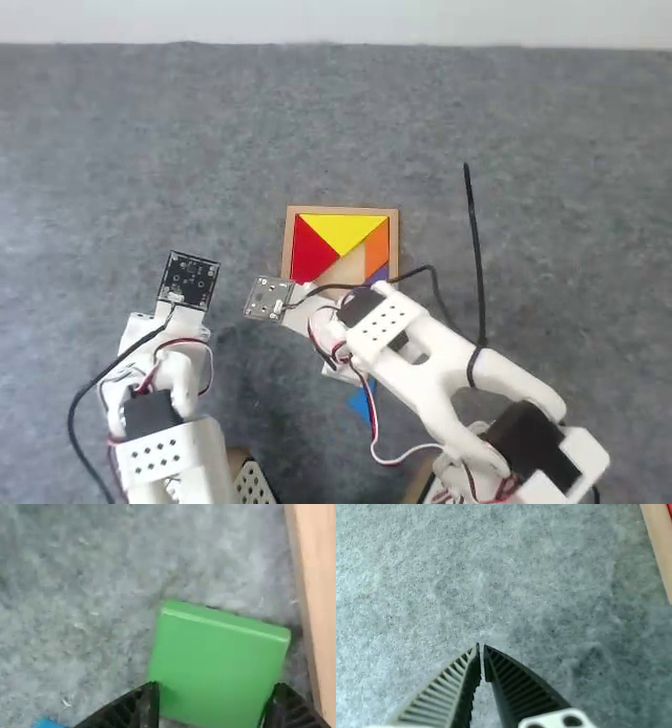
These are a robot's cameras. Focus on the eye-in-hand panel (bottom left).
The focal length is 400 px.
Give me the range from the camera to the tabletop @ (26, 550).
a) 7 inches
b) 4 inches
c) 3 inches
b
How far does the green square @ (216, 662) lie from the point of view of this shot?
a) 3 inches
b) 5 inches
b
How far is it from the tabletop @ (26, 550) over to the wooden tray @ (304, 550)?
a) 1 inch
b) 6 inches
c) 3 inches
c
